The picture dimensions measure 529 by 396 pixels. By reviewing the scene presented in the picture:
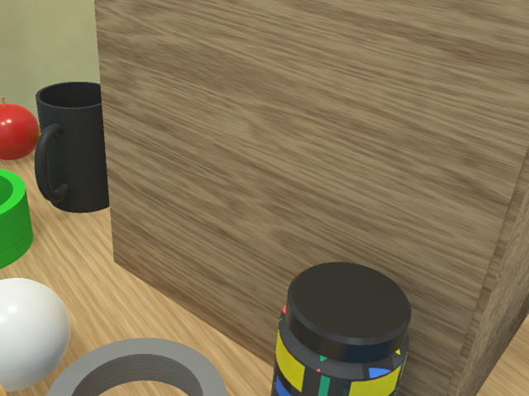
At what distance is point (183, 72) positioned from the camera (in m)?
0.344

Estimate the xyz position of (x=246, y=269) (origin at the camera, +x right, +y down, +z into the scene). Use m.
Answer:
(-0.011, 0.046, 0.373)

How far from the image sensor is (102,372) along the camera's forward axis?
35.7 cm

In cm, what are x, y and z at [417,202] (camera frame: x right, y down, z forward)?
(7.2, 0.2, 27.4)

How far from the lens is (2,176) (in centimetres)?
49.2

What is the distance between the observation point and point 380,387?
0.262 m

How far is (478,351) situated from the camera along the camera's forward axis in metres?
0.313

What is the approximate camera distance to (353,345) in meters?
0.247

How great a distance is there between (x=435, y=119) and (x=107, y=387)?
0.258 metres

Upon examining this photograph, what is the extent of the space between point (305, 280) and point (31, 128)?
427 millimetres

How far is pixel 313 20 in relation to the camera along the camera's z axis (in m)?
0.274

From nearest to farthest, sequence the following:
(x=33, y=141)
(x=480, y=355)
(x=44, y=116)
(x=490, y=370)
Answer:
(x=480, y=355), (x=490, y=370), (x=44, y=116), (x=33, y=141)

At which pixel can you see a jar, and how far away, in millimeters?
(341, 333), 249 millimeters

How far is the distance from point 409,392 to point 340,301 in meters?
0.092

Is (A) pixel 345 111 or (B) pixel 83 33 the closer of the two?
(A) pixel 345 111

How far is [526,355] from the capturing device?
42.0cm

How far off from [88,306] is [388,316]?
254 mm

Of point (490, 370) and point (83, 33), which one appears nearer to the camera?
point (490, 370)
